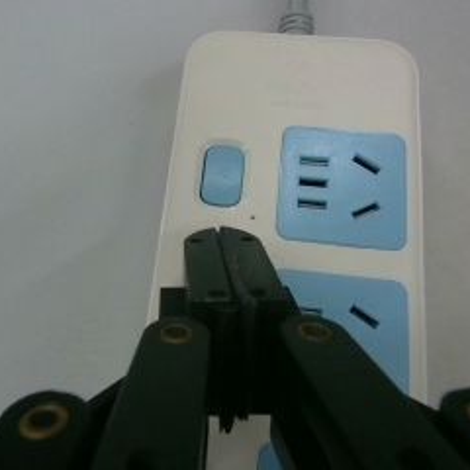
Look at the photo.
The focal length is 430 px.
With image x growing to the right, if the target is the strip and the gripper is at the blue switch, is the error (target x minus gripper x) positive or negative? Answer: positive
If the wrist camera were aimed at the blue switch, which way should it pan to aim at the strip, left or right? Answer: right
